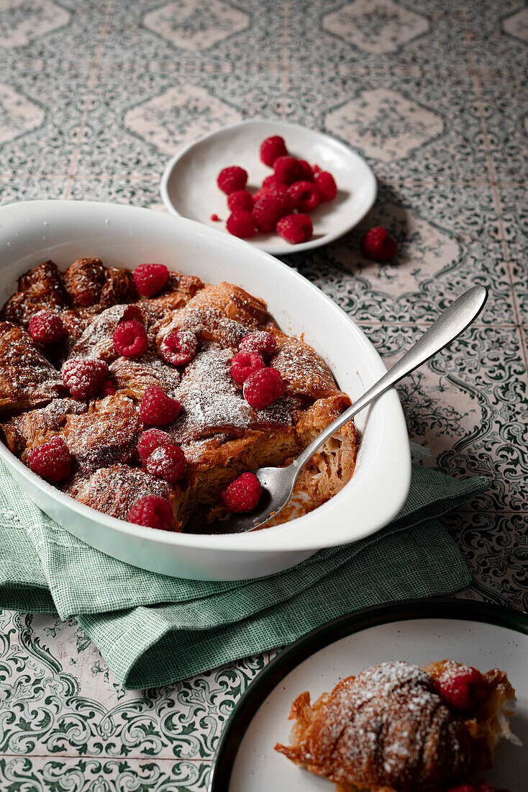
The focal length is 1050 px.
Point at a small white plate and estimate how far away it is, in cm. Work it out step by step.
Location: (243, 152)
Edge pixels: (165, 169), (375, 189)
Apparent size = sqrt((375 - 165)**2 + (189 - 169)**2) = 211 px
True size ~ 16.0 cm
Distance from the camera = focal length * true size / apparent size = 1050 * 16.0 / 211 = 79.6 cm
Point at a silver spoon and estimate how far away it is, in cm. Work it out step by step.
Location: (400, 369)
Edge pixels: (224, 533), (485, 291)
Apparent size = sqrt((485 - 224)**2 + (533 - 291)**2) = 356 px
True size ~ 18.8 cm
Distance from the camera = focal length * true size / apparent size = 1050 * 18.8 / 356 = 55.4 cm
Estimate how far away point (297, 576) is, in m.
0.554
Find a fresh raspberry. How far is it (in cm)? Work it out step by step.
Location: (462, 687)
Edge pixels: (439, 682), (486, 691)
Apparent size = sqrt((486 - 439)**2 + (691 - 682)**2) = 48 px
True size ~ 2.2 cm
Distance from the camera = focal length * true size / apparent size = 1050 * 2.2 / 48 = 48.1 cm
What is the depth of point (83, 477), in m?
0.537
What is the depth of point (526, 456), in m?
0.631
